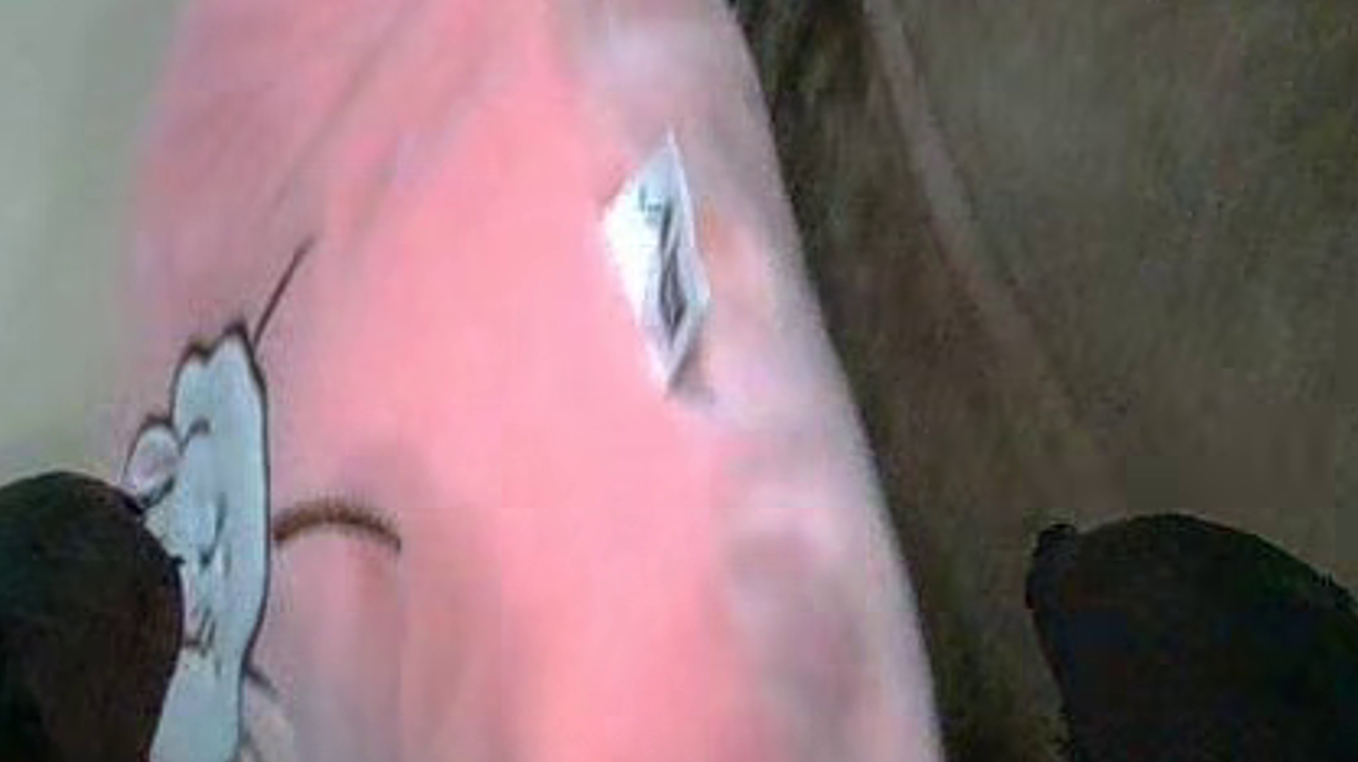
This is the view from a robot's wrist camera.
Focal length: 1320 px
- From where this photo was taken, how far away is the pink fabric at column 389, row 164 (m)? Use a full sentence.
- The distance from the camera to the pink fabric at column 389, row 164 is 0.19 m.
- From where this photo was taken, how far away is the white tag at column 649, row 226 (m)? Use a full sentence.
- The distance from the camera to the white tag at column 649, row 226 is 0.16 m.
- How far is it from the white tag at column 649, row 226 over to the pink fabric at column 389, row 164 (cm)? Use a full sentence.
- The direct distance between the white tag at column 649, row 226 and the pink fabric at column 389, row 164 works out to 5 cm.
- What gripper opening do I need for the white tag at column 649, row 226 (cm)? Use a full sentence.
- The breadth of the white tag at column 649, row 226 is about 1 cm.
